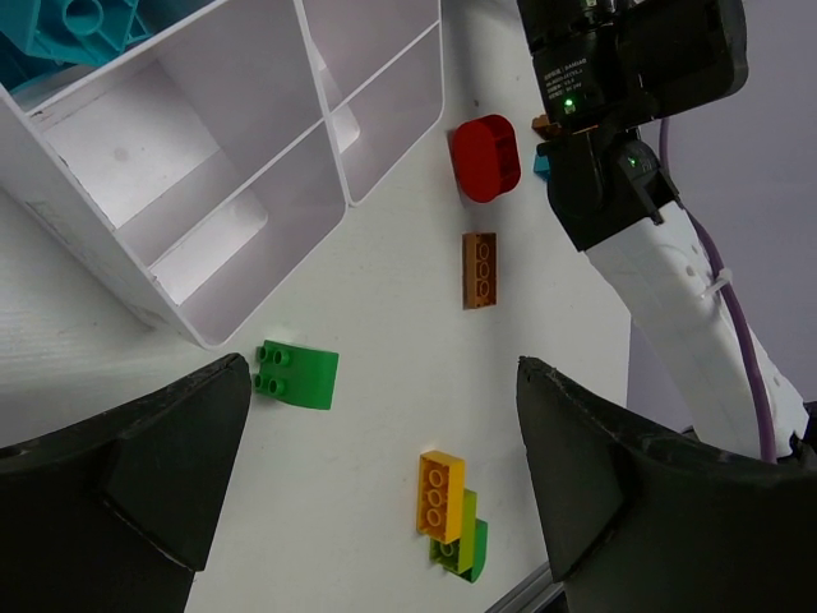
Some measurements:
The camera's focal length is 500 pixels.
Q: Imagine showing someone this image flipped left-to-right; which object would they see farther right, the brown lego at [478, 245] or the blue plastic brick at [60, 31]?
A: the blue plastic brick
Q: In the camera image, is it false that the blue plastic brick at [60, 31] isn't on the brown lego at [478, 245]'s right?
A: no
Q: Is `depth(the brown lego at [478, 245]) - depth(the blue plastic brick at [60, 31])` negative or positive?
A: positive
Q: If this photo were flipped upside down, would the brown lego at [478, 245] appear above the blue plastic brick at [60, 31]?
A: yes
